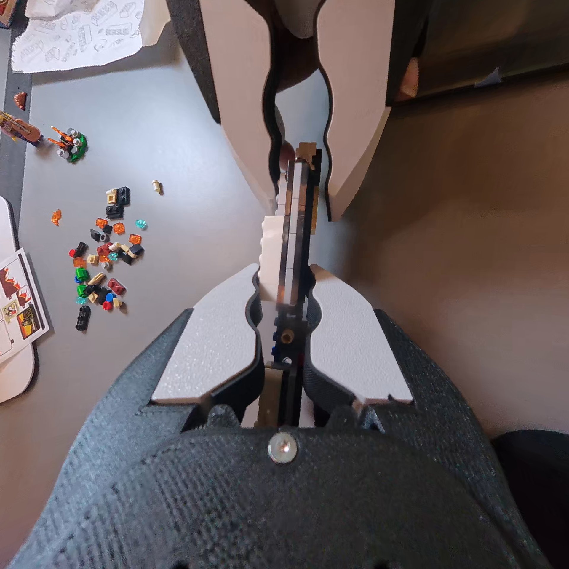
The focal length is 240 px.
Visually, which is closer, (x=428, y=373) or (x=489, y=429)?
(x=428, y=373)

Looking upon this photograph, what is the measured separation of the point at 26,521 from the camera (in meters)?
0.219

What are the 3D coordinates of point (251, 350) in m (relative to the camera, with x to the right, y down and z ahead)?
(-0.011, 0.021, 0.077)

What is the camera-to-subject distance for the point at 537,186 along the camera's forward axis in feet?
0.467

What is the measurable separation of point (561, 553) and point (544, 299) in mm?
120

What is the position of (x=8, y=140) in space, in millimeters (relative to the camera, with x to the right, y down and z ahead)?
(-326, -170, 282)

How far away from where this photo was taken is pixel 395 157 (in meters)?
0.165

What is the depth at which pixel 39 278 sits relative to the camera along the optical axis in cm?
24.6

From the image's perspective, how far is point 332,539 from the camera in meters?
0.039

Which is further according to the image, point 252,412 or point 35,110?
point 35,110

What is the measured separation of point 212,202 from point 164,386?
0.169 meters

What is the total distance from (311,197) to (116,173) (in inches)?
8.66

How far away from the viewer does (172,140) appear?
0.717 ft

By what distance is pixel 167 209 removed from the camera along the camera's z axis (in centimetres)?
21.3

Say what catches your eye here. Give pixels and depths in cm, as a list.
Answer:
- grey table (172, 129): 22.0 cm
- lego build (295, 234): 10.9 cm

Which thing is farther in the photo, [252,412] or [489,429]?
[252,412]

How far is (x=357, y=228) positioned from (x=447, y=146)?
0.252 feet

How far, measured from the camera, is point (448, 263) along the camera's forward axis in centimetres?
15.1
